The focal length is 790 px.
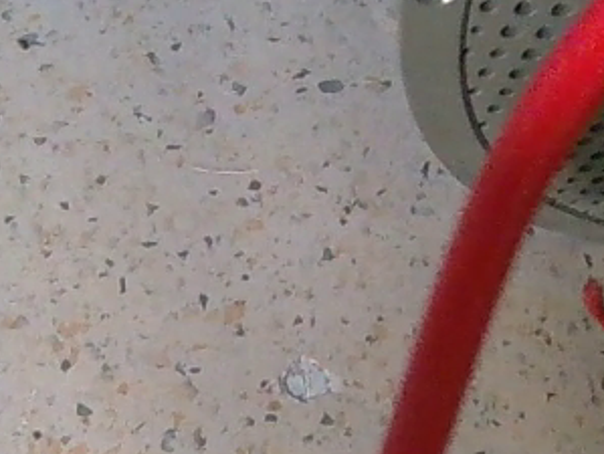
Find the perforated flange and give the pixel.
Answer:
(526, 21)

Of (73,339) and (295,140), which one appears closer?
(73,339)

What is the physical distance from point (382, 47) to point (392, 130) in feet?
0.07

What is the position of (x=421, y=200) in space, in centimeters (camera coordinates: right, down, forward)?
(2.5, -0.5, 16.7)

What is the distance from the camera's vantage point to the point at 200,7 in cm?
17.1

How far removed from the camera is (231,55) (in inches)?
6.63

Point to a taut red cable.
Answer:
(506, 202)

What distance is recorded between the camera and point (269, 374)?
0.14 meters

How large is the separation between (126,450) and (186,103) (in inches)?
2.75

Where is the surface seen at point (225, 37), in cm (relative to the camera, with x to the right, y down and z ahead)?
(-1.6, -4.0, 17.0)

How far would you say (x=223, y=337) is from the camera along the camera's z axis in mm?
145

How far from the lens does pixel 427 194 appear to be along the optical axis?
0.17 meters

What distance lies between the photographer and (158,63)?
16.3cm

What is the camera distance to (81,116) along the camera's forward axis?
15.5cm

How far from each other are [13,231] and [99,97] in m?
0.03

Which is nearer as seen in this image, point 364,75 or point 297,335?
point 297,335

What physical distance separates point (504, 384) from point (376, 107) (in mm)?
64

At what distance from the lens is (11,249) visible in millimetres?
141
